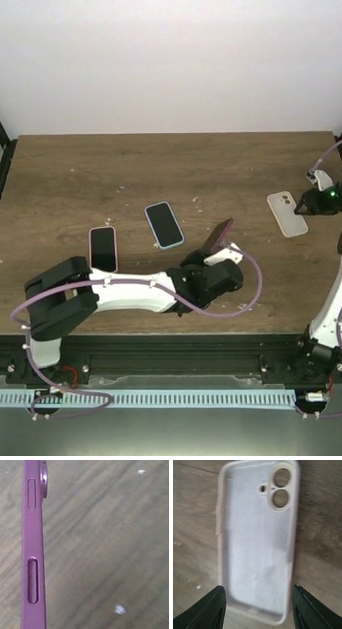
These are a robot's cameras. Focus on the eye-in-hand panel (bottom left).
Input: Between the surface at 154,488 and the surface at 20,488, how much farther out is the latter?
Output: 6.5 centimeters
Input: Do you think the surface at 38,539 or the surface at 91,587 is closer to the camera?
Output: the surface at 38,539
Input: How far away does the surface at 117,599 sit from the point where this was shot?
Output: 19.8 centimeters
Input: How far away from the viewer does the surface at 47,563 sit?
Output: 23.6 centimeters
Input: What's the range from the camera to the surface at 129,569?
Output: 20.5 centimeters
